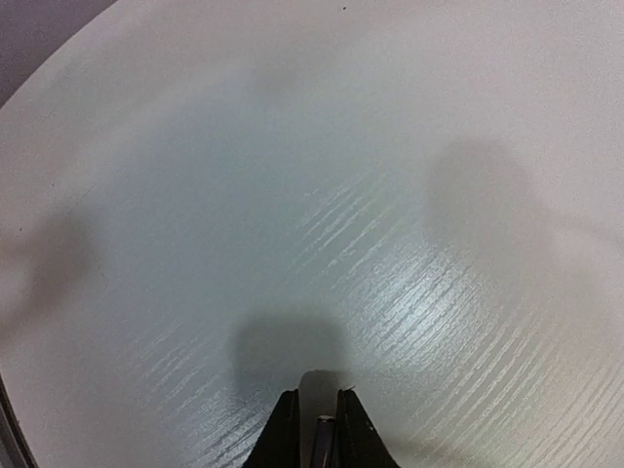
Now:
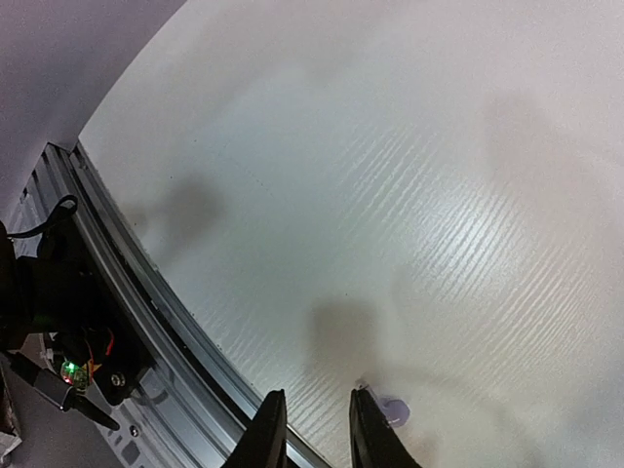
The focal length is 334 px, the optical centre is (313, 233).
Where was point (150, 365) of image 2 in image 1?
moved
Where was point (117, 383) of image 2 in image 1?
moved
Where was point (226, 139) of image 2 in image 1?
[81, 187]
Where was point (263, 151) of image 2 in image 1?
[115, 217]
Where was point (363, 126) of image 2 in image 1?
[261, 203]
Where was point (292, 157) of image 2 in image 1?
[147, 236]
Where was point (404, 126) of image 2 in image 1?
[331, 214]
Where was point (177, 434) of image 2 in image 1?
out of view
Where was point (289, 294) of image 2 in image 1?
[115, 445]
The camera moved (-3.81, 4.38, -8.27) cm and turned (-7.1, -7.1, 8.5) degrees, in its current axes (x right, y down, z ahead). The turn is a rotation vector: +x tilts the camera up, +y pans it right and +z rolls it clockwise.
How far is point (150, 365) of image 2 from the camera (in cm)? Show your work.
Match in image 1: it moved, so can't triangulate
Depth by eye ~ 21.9 cm
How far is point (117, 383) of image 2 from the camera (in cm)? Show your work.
Match in image 1: it moved, so can't triangulate
Depth by eye ~ 21.3 cm
